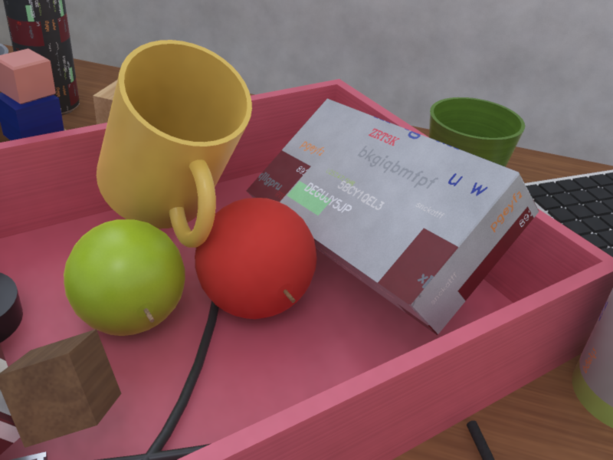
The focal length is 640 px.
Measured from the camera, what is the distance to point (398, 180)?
402mm

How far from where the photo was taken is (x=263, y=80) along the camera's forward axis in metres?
0.897

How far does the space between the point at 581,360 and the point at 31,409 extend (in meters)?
0.311

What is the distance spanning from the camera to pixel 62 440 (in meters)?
0.338

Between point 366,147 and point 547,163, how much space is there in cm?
28.1

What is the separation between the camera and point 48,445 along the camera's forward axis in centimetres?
33.5

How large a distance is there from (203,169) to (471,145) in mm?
238

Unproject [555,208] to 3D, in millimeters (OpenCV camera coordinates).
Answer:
(210, -18, 536)

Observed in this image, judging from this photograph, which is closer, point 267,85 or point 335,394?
point 335,394

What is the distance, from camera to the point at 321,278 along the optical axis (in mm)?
461

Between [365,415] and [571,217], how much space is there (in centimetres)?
31.1

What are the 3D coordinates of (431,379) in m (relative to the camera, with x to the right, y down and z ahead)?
(0.063, 0.075, 0.320)

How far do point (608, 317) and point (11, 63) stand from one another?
42.3 centimetres

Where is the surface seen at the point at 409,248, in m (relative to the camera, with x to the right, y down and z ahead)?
(0.059, 0.011, 0.366)

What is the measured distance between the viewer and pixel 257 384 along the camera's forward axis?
1.241 feet

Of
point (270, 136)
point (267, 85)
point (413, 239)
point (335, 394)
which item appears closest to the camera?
point (335, 394)

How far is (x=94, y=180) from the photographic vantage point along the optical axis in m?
0.488

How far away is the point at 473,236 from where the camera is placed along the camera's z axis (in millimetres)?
352

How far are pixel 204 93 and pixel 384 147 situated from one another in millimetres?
125

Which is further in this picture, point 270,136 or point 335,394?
point 270,136

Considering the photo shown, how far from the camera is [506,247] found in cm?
37.3

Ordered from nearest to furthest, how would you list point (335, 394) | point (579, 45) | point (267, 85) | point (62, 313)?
1. point (335, 394)
2. point (62, 313)
3. point (579, 45)
4. point (267, 85)
